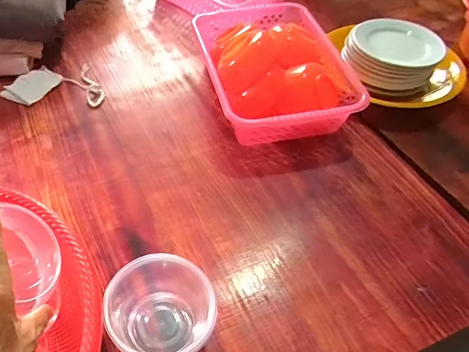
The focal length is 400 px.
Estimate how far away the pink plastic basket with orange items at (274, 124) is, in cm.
67.1
